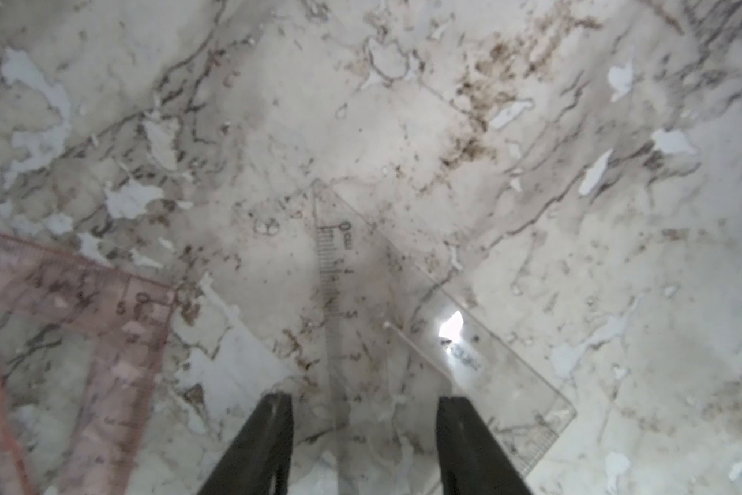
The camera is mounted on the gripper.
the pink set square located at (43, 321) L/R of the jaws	left
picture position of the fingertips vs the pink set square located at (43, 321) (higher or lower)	lower
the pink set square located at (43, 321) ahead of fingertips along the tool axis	0.4 in
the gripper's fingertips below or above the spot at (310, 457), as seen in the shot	above
